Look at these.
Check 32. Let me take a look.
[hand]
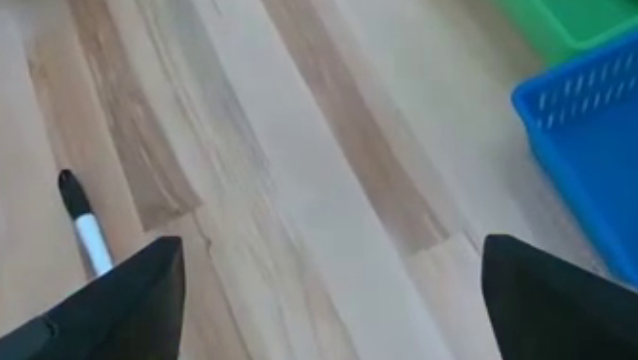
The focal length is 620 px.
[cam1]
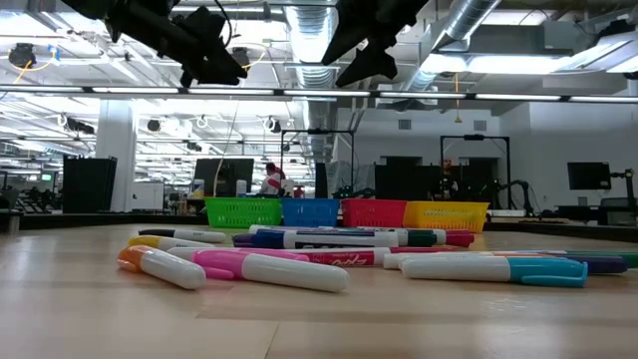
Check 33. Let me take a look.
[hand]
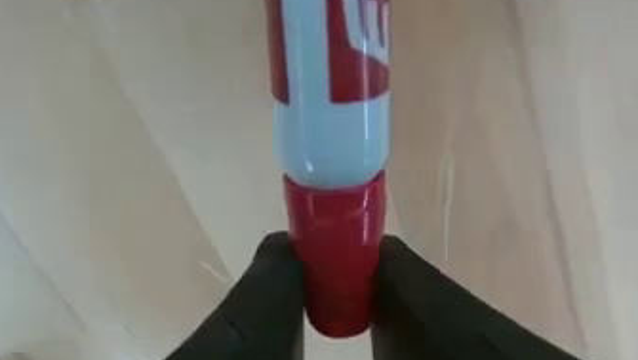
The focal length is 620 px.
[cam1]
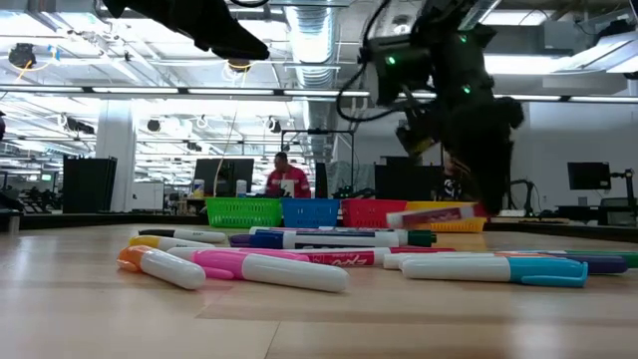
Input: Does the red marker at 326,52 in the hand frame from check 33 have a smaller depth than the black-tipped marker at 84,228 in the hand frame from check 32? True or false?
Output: True
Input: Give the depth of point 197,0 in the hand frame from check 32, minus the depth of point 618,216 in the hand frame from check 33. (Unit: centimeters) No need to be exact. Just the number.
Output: 29
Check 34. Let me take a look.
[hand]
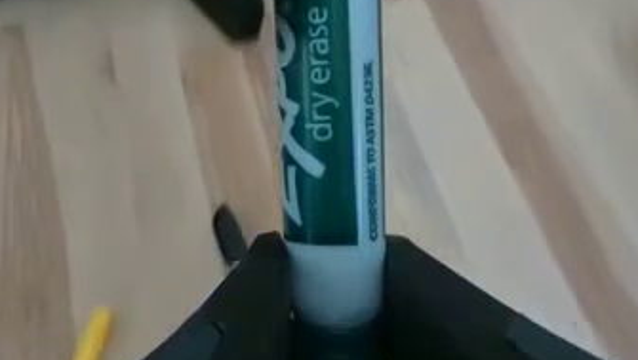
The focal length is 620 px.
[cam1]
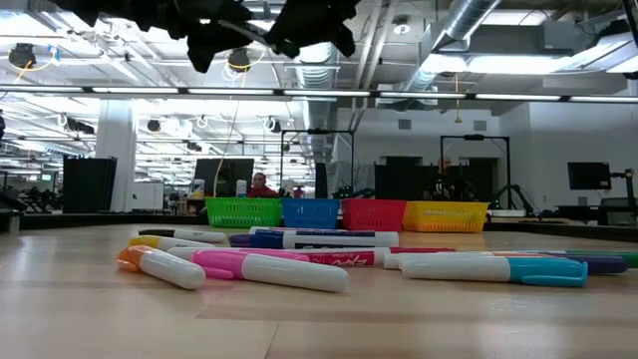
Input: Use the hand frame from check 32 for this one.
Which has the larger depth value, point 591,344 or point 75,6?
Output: point 75,6
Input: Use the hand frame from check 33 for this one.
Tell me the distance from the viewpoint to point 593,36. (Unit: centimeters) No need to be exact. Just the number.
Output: 13
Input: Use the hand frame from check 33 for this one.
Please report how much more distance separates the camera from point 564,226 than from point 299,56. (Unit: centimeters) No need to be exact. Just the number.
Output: 7
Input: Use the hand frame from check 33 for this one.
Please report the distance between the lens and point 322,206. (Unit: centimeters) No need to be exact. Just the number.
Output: 9
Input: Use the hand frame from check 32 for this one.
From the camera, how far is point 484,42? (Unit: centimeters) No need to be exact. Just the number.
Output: 39
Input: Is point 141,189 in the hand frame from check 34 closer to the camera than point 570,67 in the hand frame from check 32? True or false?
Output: False
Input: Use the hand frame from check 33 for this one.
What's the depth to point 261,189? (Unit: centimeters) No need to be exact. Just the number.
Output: 14
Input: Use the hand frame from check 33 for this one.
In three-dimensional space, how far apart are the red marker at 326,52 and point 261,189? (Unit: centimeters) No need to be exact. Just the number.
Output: 7
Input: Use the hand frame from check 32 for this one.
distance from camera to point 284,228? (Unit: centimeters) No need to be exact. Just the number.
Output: 37
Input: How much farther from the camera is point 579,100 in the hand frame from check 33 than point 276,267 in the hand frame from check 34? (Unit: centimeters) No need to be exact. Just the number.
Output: 4
